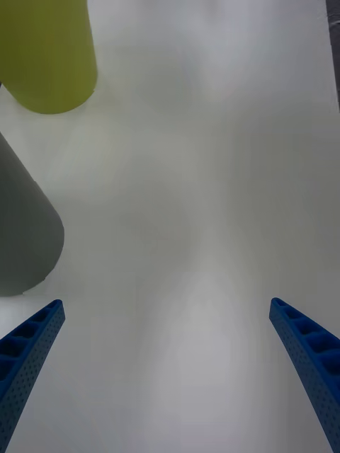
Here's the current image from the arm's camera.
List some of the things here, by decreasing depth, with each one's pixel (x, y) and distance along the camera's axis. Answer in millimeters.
1. yellow-green cup: [47, 59], 382 mm
2. gray cup: [32, 233], 307 mm

